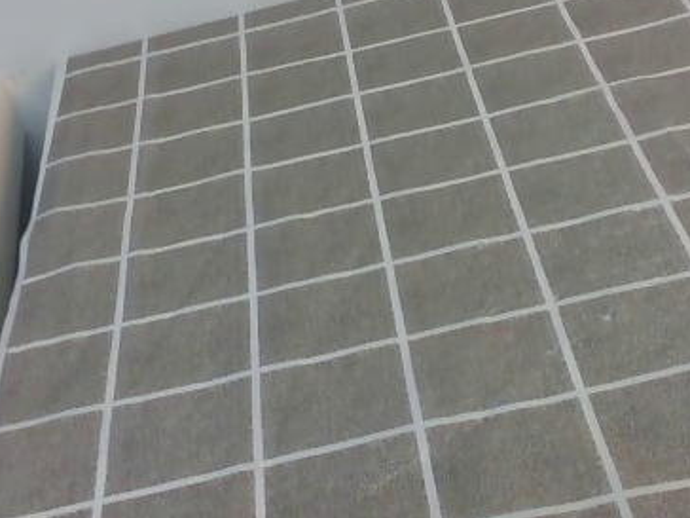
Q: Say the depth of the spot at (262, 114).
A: 51.5 centimeters.
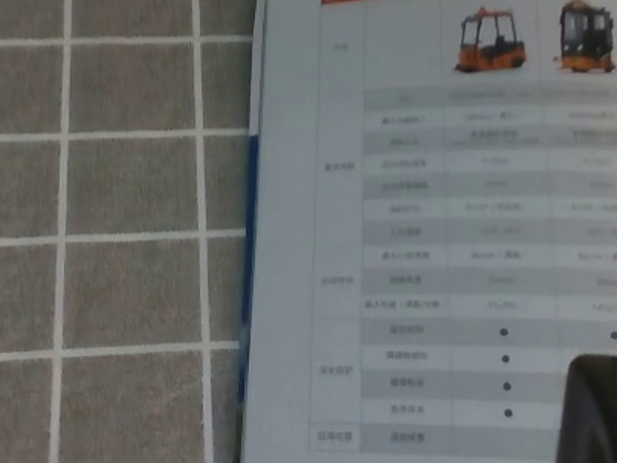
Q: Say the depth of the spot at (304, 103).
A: 34.0 centimeters.
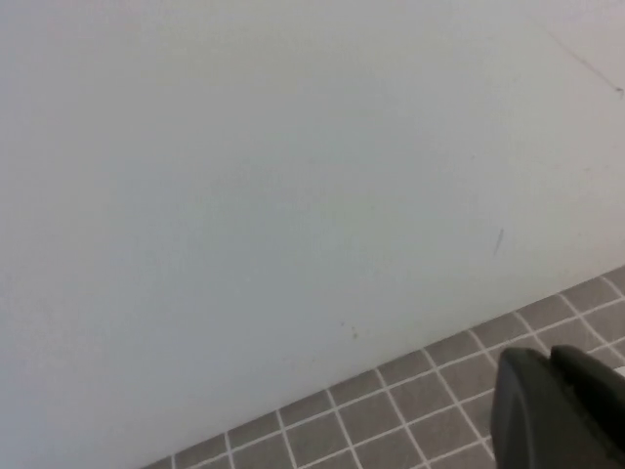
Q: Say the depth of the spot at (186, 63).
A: 36.0 centimeters.
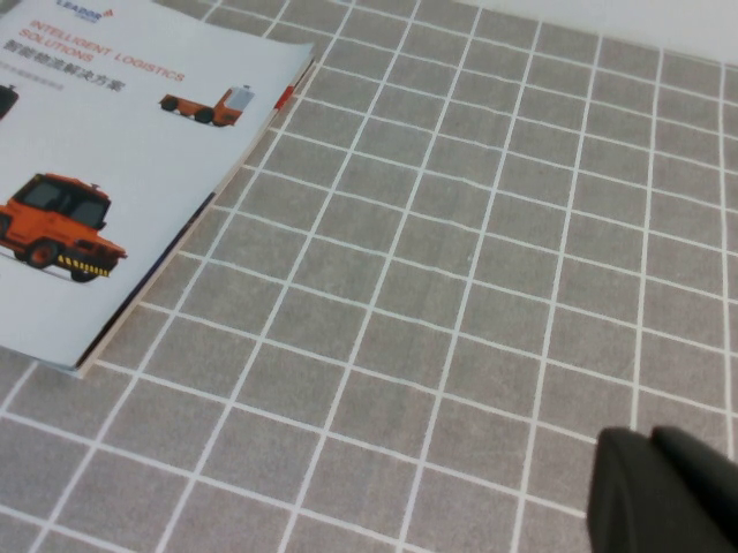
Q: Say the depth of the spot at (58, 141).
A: 42.9 centimeters.
